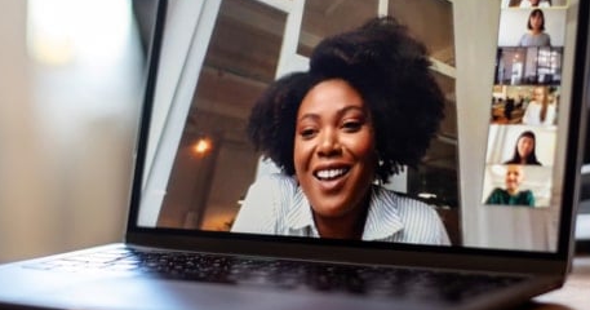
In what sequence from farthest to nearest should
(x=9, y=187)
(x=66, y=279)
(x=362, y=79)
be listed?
(x=9, y=187) > (x=362, y=79) > (x=66, y=279)

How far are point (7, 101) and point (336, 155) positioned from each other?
1.78 meters

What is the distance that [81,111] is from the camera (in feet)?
8.02

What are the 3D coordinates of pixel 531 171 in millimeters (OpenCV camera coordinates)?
(143, 10, 649)

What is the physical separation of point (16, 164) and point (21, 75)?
193 millimetres

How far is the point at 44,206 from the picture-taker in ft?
7.90

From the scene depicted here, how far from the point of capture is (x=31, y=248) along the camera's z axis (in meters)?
2.38

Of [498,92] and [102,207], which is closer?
[498,92]

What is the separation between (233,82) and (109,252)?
15 cm

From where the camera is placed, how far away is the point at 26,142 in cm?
236

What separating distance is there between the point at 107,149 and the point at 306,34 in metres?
1.78

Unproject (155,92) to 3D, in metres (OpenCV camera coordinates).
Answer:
(-0.10, -0.05, 0.79)

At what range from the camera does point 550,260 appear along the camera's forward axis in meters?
0.62

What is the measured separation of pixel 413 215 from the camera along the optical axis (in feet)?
2.20

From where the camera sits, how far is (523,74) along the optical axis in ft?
2.19

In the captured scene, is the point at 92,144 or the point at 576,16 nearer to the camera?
the point at 576,16

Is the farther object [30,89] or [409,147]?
[30,89]

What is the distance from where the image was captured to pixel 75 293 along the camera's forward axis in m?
0.56

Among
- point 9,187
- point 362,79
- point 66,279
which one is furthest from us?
point 9,187

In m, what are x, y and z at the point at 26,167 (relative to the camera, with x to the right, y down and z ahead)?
(-0.58, 0.03, 2.37)

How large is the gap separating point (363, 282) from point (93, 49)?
1.91 m

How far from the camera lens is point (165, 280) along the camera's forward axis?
1.93 ft

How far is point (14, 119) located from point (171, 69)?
1.65 metres
